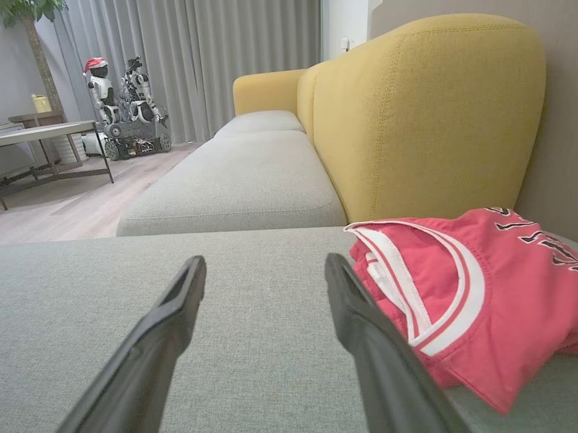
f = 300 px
As the crow flies, the spot at pixel (135, 17) to the metal-legged table located at (38, 132) is 2.2 metres.
As the crow flies, the spot at pixel (20, 80) to the spot at pixel (454, 146) is 3.6 metres.
As the crow flies, the spot at pixel (61, 109) to the spot at pixel (53, 224) is 2.0 metres.
As the crow flies, the spot at pixel (384, 75) to the spot at pixel (67, 47) is 4.2 metres.
From the viewpoint of this photo, the metal-legged table located at (38, 132) is 1.8 metres away.
The spot at pixel (454, 146) sits 0.6 metres from the camera.
